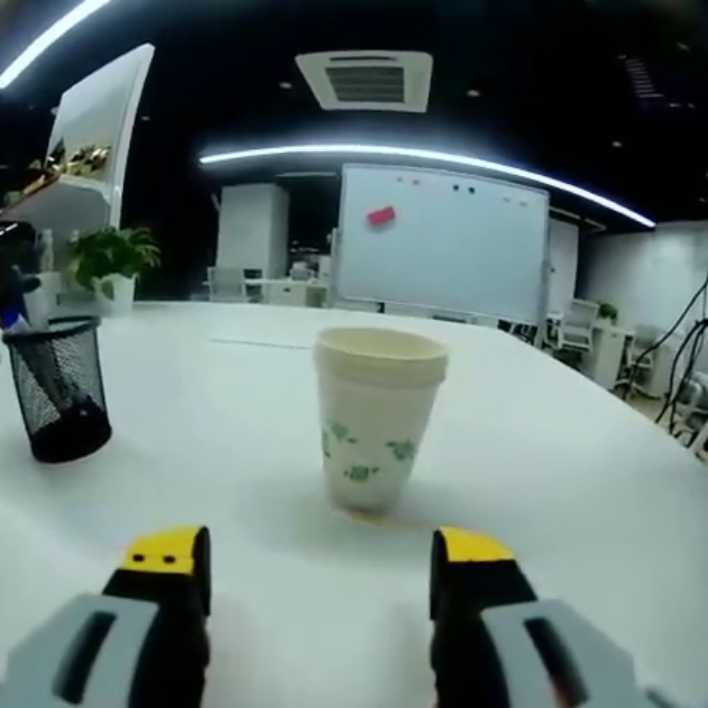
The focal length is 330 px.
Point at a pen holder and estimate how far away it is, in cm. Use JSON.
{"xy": [53, 362], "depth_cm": 16.7}
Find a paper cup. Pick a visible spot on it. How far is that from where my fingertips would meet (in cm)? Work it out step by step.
Where the fingertips would meet: at (350, 509), depth ~ 12.8 cm
Paper cup: at (379, 375), depth ~ 14.3 cm
Forward = object depth - fingertip depth = 14.3 - 12.8 = 1.5 cm
Right of the fingertips ~ 1.4 cm
Down from the fingertips ~ -5.5 cm
Straight-line distance = sqrt(forward**2 + right**2 + down**2) = sqrt(1.5**2 + 1.4**2 + (-5.5)**2) = 5.9 cm
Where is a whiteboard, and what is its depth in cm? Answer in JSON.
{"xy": [462, 248], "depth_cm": 116.3}
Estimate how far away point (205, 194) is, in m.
4.929
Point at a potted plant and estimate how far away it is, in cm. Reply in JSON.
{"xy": [109, 258], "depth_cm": 81.0}
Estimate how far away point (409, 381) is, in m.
0.144
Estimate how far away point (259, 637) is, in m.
0.097
